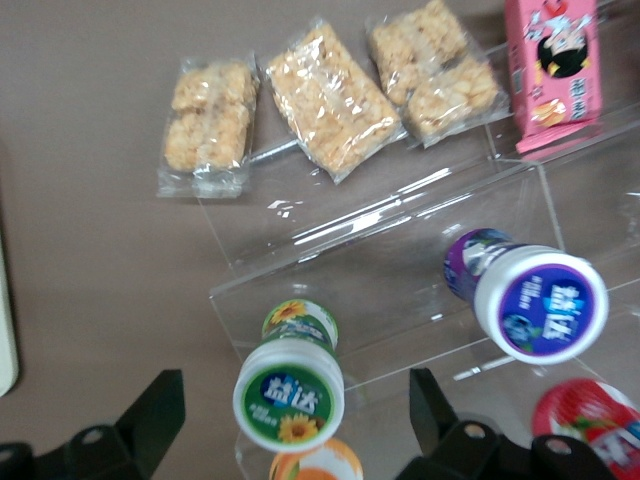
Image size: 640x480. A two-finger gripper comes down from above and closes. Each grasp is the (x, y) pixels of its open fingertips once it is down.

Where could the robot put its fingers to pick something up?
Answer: [[227, 359], [361, 386]]

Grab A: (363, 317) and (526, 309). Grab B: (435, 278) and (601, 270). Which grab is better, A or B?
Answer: B

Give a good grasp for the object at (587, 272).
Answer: [[474, 347], [563, 230]]

